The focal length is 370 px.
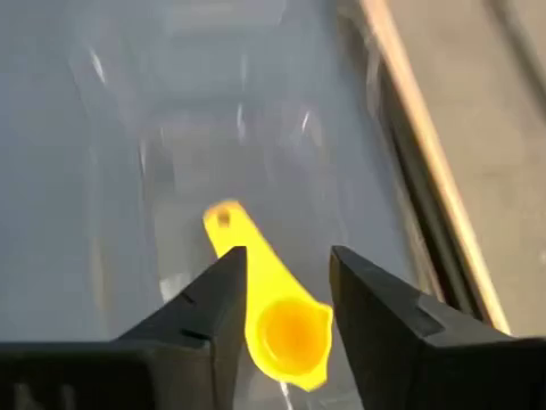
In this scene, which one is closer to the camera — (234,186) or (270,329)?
(270,329)

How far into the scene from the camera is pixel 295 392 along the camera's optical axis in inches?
9.74

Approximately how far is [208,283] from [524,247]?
4.117 feet

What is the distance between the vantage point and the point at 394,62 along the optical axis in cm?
32.6

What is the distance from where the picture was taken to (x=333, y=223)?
0.927 feet

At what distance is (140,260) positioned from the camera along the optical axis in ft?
0.851

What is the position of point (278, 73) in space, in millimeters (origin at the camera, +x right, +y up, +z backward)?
(4, 110, -314)

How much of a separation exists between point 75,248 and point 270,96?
0.187 meters

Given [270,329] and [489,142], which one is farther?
[489,142]

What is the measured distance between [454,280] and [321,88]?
182mm

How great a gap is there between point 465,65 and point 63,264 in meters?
1.333

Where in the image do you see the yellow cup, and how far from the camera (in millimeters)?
[281,313], 243 millimeters

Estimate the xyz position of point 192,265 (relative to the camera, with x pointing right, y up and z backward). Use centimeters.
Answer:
(-5.6, -4.3, -26.2)

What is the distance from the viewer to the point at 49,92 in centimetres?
28.6

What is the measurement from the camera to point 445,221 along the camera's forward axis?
0.286 meters

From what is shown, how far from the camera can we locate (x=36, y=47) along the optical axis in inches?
11.64

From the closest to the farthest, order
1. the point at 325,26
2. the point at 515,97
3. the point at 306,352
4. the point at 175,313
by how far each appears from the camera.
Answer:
the point at 175,313 → the point at 306,352 → the point at 325,26 → the point at 515,97

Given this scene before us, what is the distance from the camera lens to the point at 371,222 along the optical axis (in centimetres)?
28.7
